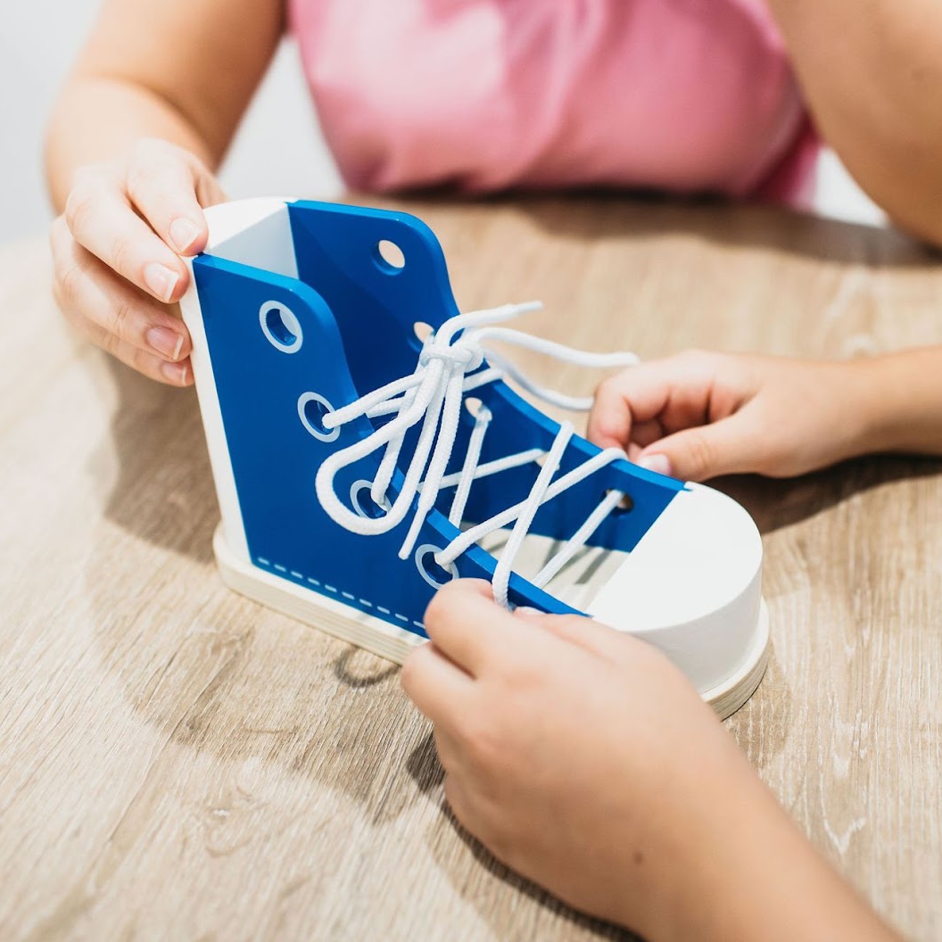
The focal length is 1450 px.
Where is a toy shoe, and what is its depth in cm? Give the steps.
Position in the image: (435, 457)
Opposite edges: (187, 294), (765, 667)
Size in pixels = sqrt((765 - 187)^2 + (667 - 294)^2) = 688 px
Actual size ≈ 21.0 cm
Depth = focal length * actual size / size in pixels = 1450 * 21.0 / 688 = 44.3 cm
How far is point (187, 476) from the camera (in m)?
0.524
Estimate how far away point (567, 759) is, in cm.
37.7
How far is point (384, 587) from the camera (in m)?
0.443
